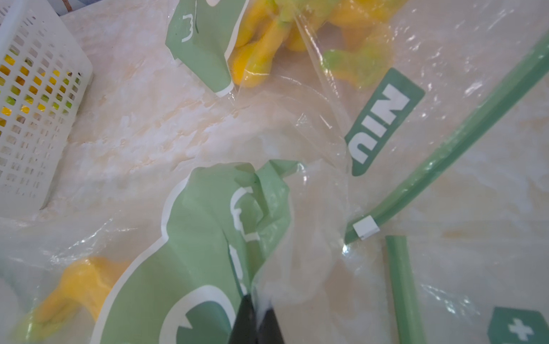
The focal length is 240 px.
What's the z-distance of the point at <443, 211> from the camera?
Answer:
Depth: 17.5 cm.
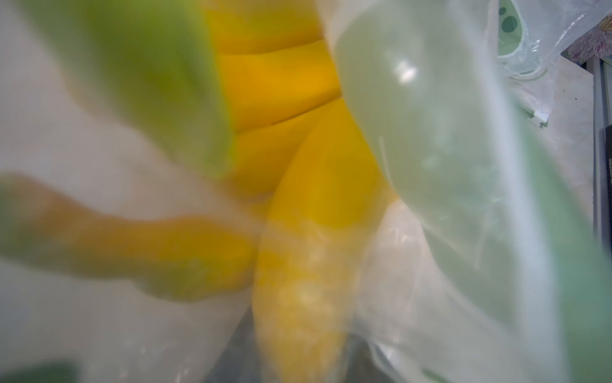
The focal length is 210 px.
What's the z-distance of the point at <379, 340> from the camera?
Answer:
Depth: 11.6 cm.
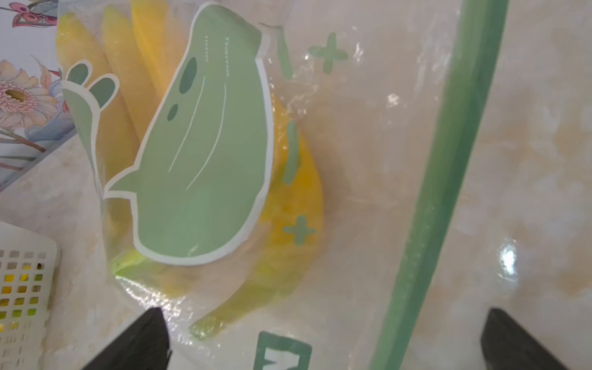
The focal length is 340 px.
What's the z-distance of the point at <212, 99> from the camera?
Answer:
Depth: 14.7 cm.
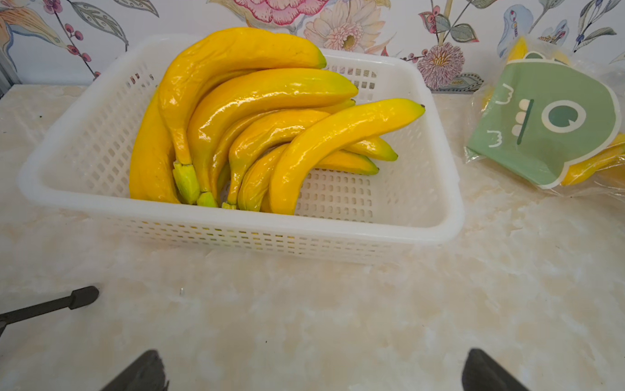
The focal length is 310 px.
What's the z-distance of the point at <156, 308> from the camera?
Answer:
Depth: 28.1 cm.
